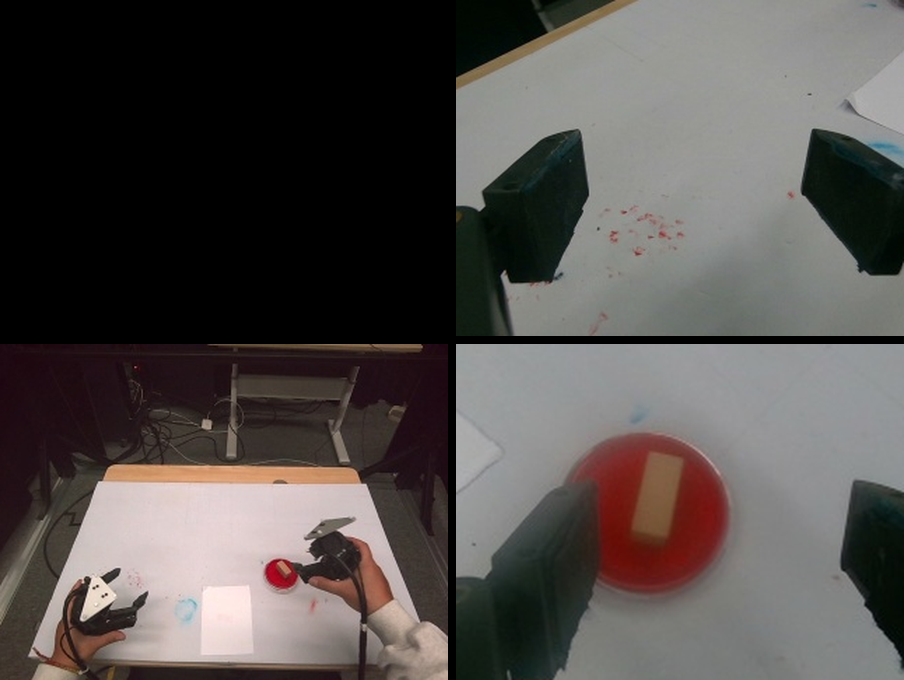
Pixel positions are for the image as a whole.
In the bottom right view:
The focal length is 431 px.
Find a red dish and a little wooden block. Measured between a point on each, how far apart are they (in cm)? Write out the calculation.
Red dish: pixel (705, 499), depth ≈ 20.2 cm
Little wooden block: pixel (658, 495), depth ≈ 17.4 cm
Offset in the image plane ≈ 2.0 cm
Depth offset = 20.2 - 17.4 = 2.8 cm
Total distance = √(offset in the image plane² + depth offset²) = √(2.0² + 2.8²) = 3.4 cm
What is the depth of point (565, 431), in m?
0.217
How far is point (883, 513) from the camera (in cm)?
8.6
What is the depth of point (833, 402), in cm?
24.7
